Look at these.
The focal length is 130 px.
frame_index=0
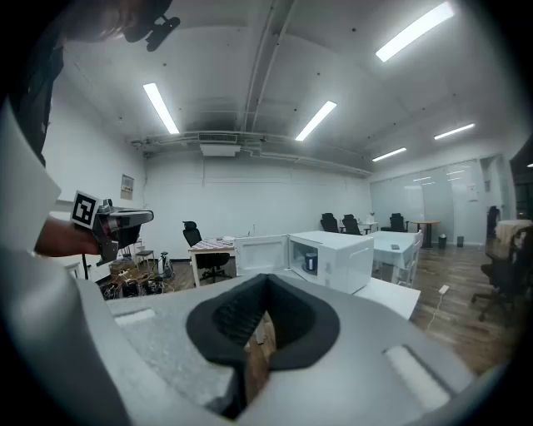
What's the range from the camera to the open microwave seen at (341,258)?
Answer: About 46 centimetres
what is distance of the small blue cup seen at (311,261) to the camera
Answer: About 69 centimetres
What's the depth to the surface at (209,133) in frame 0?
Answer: About 252 centimetres
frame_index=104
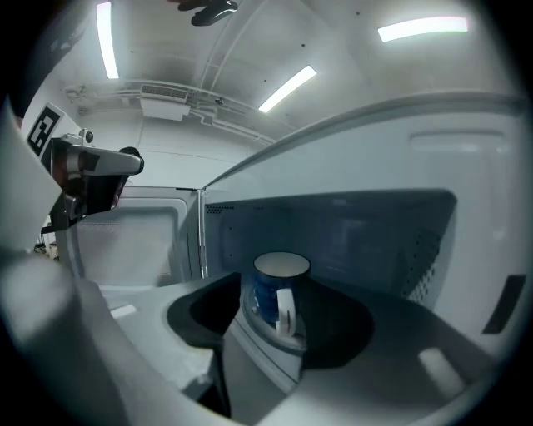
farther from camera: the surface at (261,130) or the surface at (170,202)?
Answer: The surface at (261,130)
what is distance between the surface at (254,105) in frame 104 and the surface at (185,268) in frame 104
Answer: About 400 centimetres
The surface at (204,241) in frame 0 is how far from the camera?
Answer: About 210 centimetres
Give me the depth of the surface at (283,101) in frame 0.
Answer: About 238 centimetres
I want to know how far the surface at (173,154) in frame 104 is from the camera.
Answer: About 232 centimetres
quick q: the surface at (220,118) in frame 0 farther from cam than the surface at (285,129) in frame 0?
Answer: Nope
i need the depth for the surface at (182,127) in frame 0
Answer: About 264 centimetres
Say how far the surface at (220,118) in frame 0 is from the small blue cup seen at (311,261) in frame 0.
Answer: About 353 centimetres
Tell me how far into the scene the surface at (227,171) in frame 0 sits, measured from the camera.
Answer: About 358 centimetres
